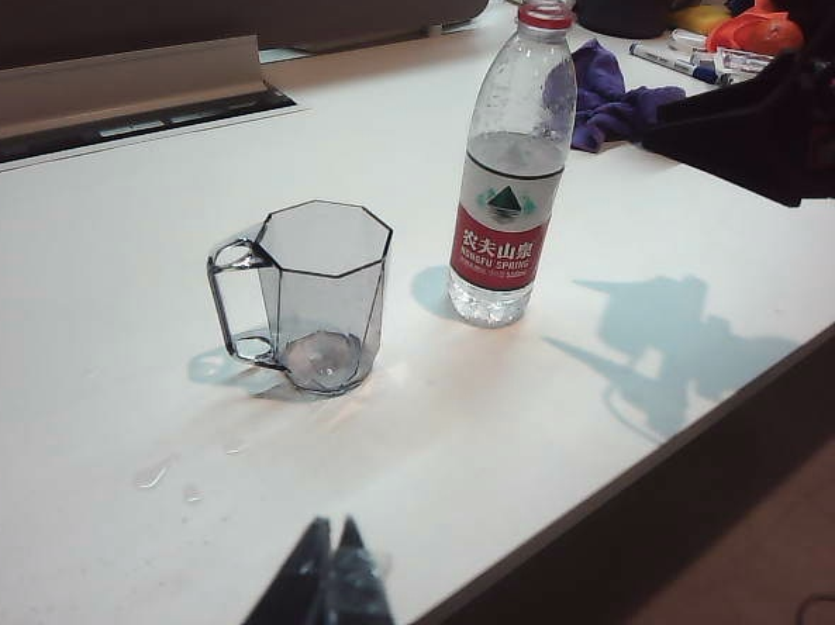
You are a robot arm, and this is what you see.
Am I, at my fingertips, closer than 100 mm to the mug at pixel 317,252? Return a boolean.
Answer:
False
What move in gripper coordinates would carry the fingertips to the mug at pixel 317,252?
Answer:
44 mm left, 97 mm down, 300 mm forward
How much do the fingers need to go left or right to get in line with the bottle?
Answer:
80 mm right
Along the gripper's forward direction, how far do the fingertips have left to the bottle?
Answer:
About 313 mm
